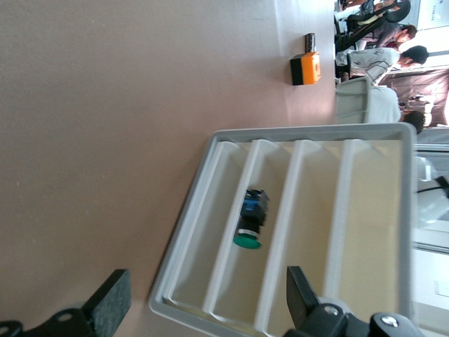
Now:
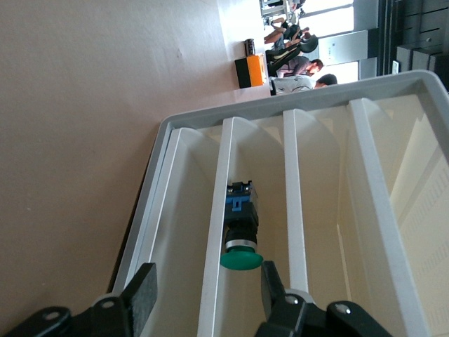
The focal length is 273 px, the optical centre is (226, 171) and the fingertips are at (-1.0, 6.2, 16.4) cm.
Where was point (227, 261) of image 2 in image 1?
[237, 241]
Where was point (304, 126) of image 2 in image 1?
[311, 152]
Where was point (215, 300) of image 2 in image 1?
[224, 263]
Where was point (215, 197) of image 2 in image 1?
[236, 198]
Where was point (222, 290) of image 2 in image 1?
[231, 258]
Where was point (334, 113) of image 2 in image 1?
[338, 144]
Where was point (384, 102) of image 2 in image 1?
[375, 142]
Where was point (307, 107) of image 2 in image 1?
[315, 138]
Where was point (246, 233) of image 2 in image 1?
[253, 226]
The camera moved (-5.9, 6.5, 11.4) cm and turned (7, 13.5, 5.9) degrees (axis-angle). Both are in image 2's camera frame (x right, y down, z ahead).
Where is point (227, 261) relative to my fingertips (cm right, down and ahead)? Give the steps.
Match in image 1: (237, 241)
Lens distortion: small
Corrected for the turn = (237, 241) rotated by (-7, -13.5, -5.9) degrees = (181, 281)
Shift in x = 181 - 227 = -46 px
Pixels from centre = 181 - 226 = -45 px
Depth = (focal length * move right - pixels from centre * move ahead) / shift = (273 * (-5.9) - (-45) * 11.4) / (-46) = (-1610.7 - (-513)) / (-46) = -1097.7 / (-46) = 23.9 cm
Right of the camera = (x - centre x) * depth / focal length = (227 - 226) * 23.9 / 273 = 0.1 cm
Down from the camera = (y - centre y) * depth / focal length = (261 - 171) * 23.9 / 273 = 7.9 cm
Offset = (right, down, depth) - fingertips = (0.1, 7.9, 23.9) - (-1.0, 6.2, 16.4) = (1.1, 1.7, 7.5) cm
Between the fingers? no
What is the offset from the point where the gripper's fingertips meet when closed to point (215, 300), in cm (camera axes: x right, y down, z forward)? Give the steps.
Match in image 1: (224, 263)
Lens distortion: small
Corrected for the turn = (224, 263) rotated by (-7, -13.5, -5.9) degrees = (169, 308)
Shift in x = 169 - 215 = -46 px
Pixels from centre = 169 - 226 = -57 px
Depth = (focal length * move right - pixels from centre * move ahead) / shift = (273 * (-5.9) - (-57) * 11.4) / (-46) = (-1610.7 - (-649.8)) / (-46) = -960.9 / (-46) = 20.9 cm
Right of the camera = (x - centre x) * depth / focal length = (215 - 226) * 20.9 / 273 = -0.8 cm
Down from the camera = (y - centre y) * depth / focal length = (300 - 171) * 20.9 / 273 = 9.9 cm
Offset = (right, down, depth) - fingertips = (-0.8, 9.9, 20.9) - (-1.0, 6.2, 16.4) = (0.2, 3.7, 4.5) cm
Between the fingers? no
